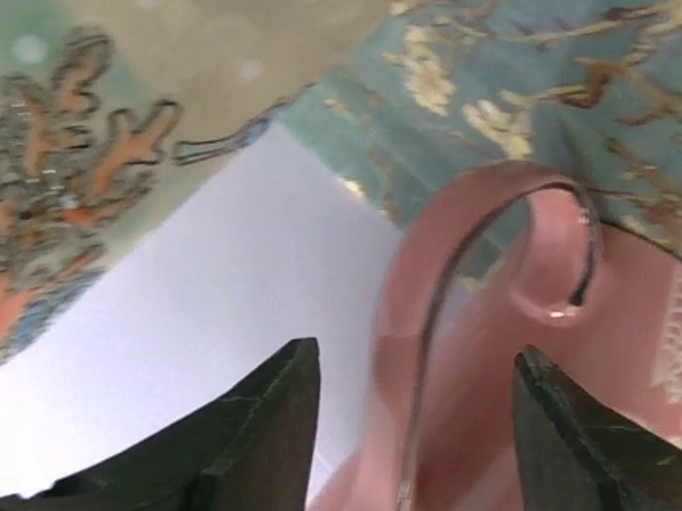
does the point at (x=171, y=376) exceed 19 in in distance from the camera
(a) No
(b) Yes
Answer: a
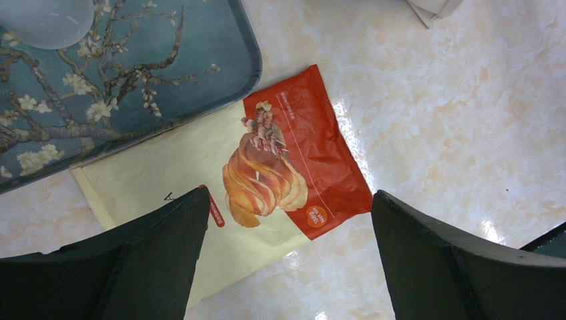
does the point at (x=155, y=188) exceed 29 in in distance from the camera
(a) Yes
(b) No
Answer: b
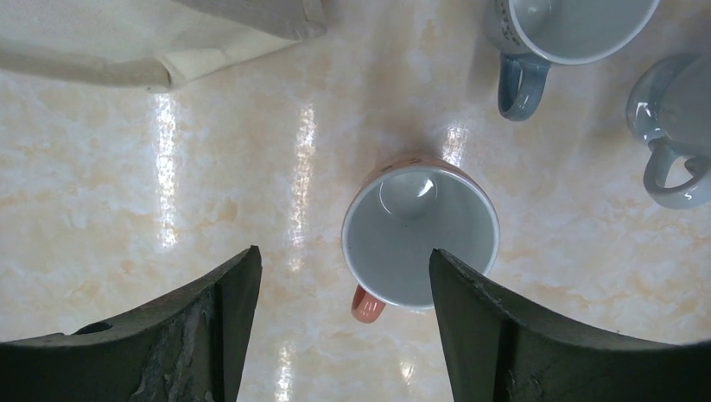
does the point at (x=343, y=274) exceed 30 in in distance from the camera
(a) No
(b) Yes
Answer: a
